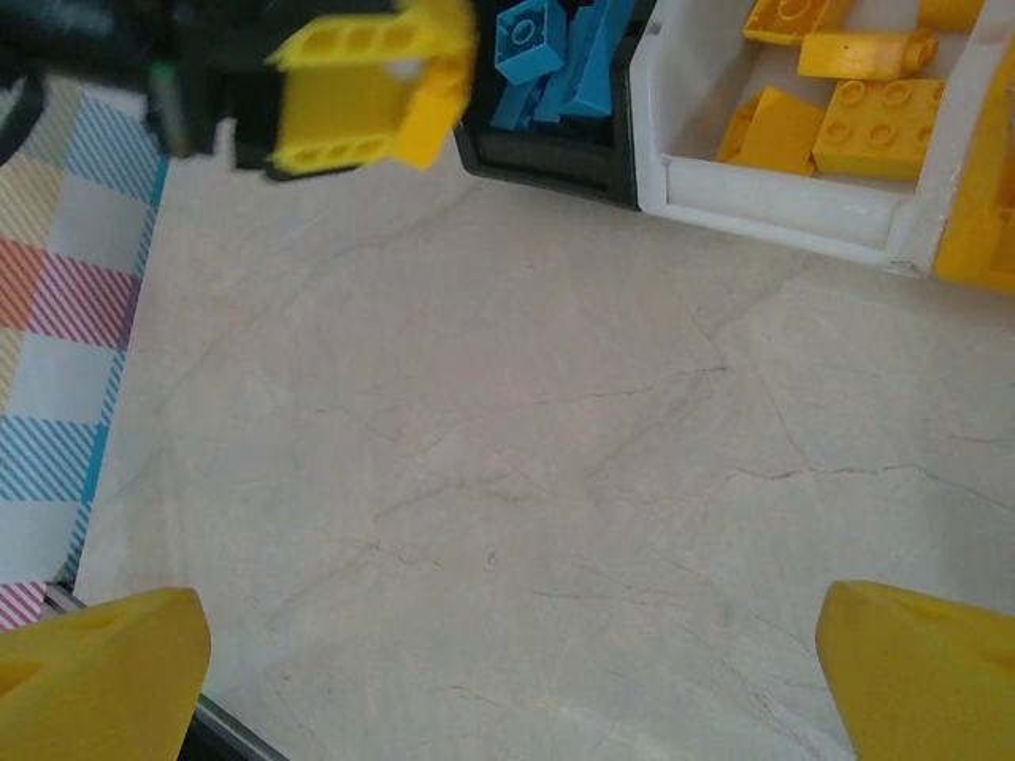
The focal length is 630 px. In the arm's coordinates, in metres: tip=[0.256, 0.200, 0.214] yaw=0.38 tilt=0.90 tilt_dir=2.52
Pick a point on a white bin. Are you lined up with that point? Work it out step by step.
White bin: at (793, 214)
Where the gripper would land if lowered vertically: (789, 572)
Error right in the image: about 0.026 m
Error up in the image: about 0.133 m
Image right, in the arm's axes = (cos(yaw), sin(yaw)) = (cos(0.38), sin(0.38)) = (0.929, 0.371)
Image up, in the arm's axes = (-sin(yaw), cos(yaw)) = (-0.371, 0.929)
Move = error right * image right + error up * image up = 0.026 * (0.929, 0.371) + 0.133 * (-0.371, 0.929) = (-0.025, 0.133) m
New position = tip + move = (0.256, 0.200) + (-0.025, 0.133) = (0.231, 0.333) m
Length of the move = sqrt((-0.025)^2 + 0.133^2) = 0.135 m
Lined up (within 0.02 m)? 0.135 >= 0.02, so no
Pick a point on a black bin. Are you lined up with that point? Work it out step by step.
Black bin: at (549, 151)
Where the gripper would land if lowered vertically: (789, 572)
Error right in the image: about -0.078 m
Error up in the image: about 0.203 m
Image right, in the arm's axes = (cos(yaw), sin(yaw)) = (cos(0.38), sin(0.38)) = (0.929, 0.371)
Image up, in the arm's axes = (-sin(yaw), cos(yaw)) = (-0.371, 0.929)
Move = error right * image right + error up * image up = -0.078 * (0.929, 0.371) + 0.203 * (-0.371, 0.929) = (-0.148, 0.160) m
New position = tip + move = (0.256, 0.200) + (-0.148, 0.160) = (0.108, 0.360) m
Length of the move = sqrt((-0.148)^2 + 0.160^2) = 0.218 m
Lined up (within 0.02 m)? 0.218 >= 0.02, so no
